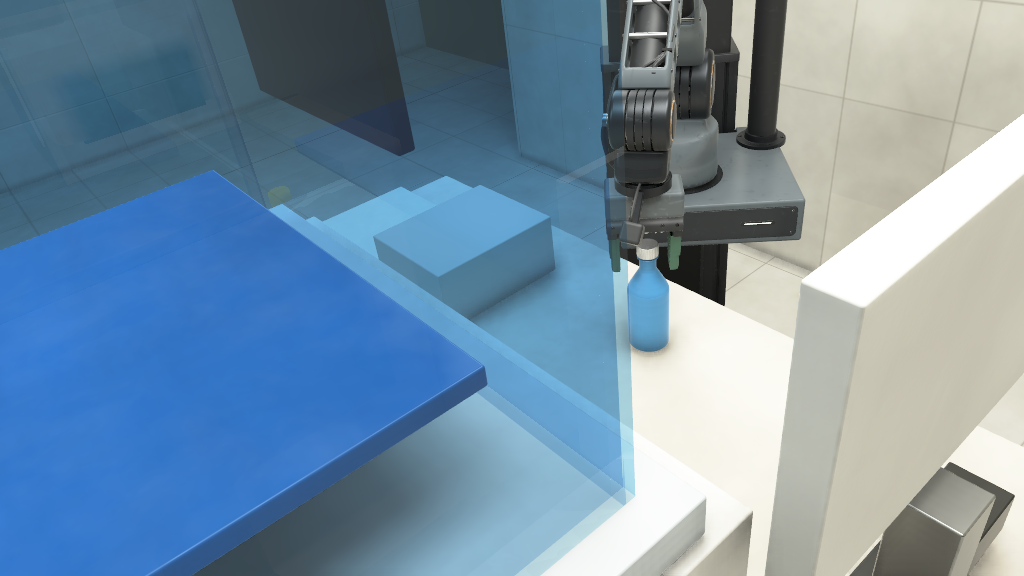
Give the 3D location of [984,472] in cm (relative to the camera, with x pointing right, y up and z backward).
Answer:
(51.0, -19.9, -81.1)

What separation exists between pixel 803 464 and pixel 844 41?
1972 millimetres

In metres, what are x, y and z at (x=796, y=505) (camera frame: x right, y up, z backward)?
(0.152, -0.116, -0.401)

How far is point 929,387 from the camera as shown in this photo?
1.386ft

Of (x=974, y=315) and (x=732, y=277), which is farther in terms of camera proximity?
(x=732, y=277)

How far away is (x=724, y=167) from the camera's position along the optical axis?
135.2 centimetres

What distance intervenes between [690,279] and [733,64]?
486 millimetres

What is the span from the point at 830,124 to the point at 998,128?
44.2cm

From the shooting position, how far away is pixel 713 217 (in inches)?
49.62

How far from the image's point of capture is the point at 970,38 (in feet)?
5.894

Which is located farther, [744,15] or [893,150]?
[744,15]

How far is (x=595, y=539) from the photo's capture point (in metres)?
0.427

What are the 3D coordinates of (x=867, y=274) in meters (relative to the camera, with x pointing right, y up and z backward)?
(0.156, 0.006, -0.329)

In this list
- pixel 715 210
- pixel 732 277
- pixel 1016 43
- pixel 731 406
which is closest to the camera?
pixel 731 406

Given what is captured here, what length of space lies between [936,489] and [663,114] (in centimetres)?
47.0

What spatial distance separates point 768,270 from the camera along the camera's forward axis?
2.500 m

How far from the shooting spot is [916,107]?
1.968 metres

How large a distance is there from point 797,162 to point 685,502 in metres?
2.102

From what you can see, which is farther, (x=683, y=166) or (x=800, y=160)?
(x=800, y=160)

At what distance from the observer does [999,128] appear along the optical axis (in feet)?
6.021

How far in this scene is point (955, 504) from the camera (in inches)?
20.81

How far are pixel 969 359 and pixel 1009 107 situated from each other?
1.690 m

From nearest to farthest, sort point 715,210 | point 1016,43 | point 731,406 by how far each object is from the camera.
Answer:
point 731,406 < point 715,210 < point 1016,43
